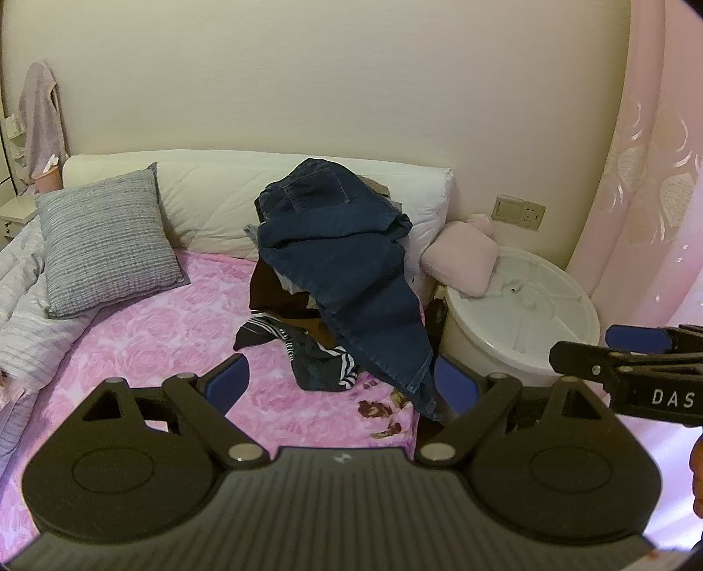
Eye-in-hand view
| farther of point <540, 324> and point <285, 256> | point <540, 324> |
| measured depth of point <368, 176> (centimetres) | 82.0 |
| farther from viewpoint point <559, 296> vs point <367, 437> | point <559, 296> |
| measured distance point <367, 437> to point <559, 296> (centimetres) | 76.0 |
